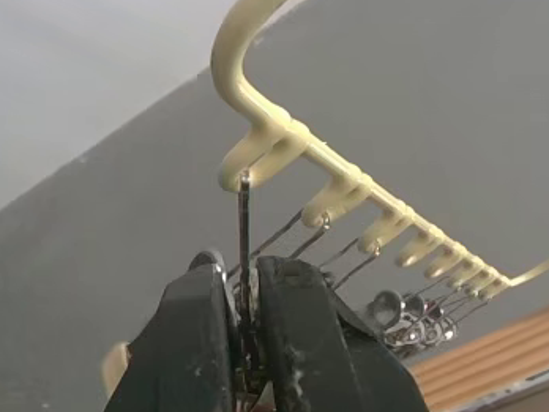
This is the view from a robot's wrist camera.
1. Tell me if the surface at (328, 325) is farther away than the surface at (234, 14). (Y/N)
N
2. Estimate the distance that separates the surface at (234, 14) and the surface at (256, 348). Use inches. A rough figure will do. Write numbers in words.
two inches
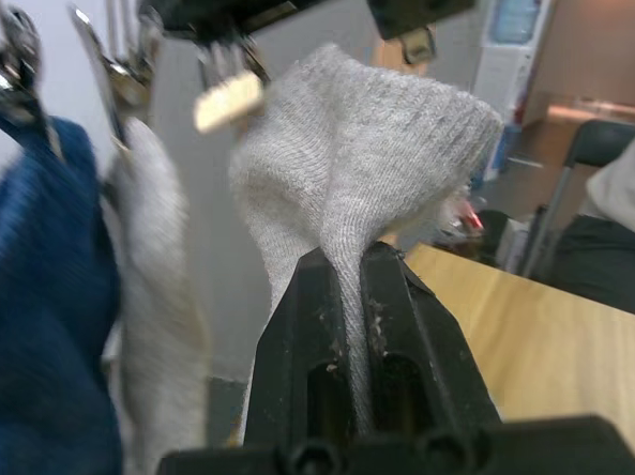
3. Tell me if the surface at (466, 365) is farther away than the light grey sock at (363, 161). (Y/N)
N
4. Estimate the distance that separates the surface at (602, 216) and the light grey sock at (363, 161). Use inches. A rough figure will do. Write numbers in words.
forty-one inches
